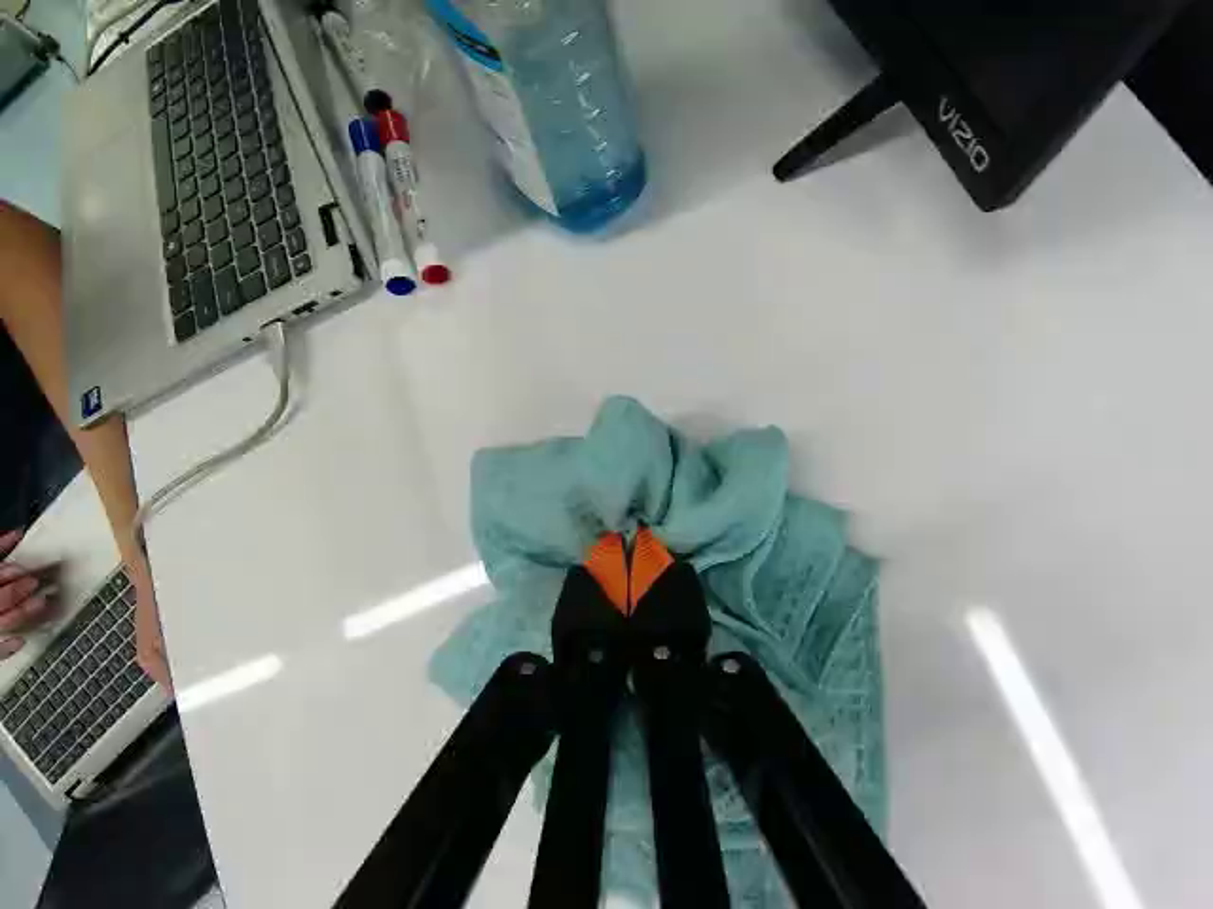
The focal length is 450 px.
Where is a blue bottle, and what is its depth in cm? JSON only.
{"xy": [541, 57], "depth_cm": 15.7}
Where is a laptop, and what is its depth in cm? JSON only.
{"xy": [217, 226], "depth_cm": 27.8}
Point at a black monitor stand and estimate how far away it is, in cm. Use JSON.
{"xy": [878, 95], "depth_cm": 20.0}
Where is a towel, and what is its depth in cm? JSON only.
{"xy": [789, 591], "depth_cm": 19.4}
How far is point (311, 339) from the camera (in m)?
0.269
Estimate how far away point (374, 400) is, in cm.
25.3
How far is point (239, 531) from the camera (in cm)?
25.4
